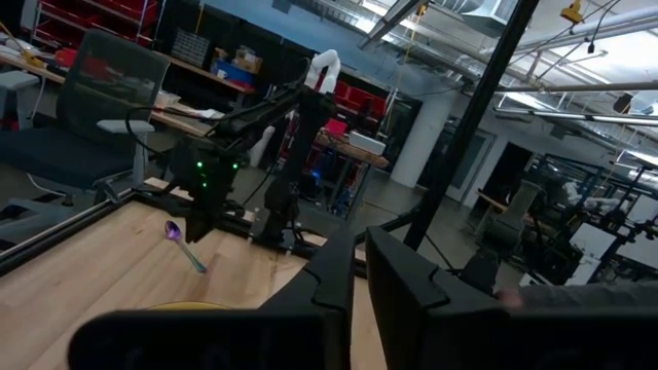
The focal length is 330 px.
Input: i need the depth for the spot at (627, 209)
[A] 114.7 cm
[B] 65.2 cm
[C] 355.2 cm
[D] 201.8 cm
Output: [C] 355.2 cm
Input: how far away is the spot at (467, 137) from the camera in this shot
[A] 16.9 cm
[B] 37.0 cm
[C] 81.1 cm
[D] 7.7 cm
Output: [C] 81.1 cm
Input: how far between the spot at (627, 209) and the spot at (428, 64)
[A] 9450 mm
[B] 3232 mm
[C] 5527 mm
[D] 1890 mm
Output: [B] 3232 mm
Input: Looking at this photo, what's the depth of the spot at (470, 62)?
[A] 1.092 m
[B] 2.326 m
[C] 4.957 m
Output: [C] 4.957 m
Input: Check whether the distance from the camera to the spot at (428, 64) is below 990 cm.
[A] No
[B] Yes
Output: [B] Yes
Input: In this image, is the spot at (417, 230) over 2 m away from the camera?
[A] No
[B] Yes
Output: [A] No
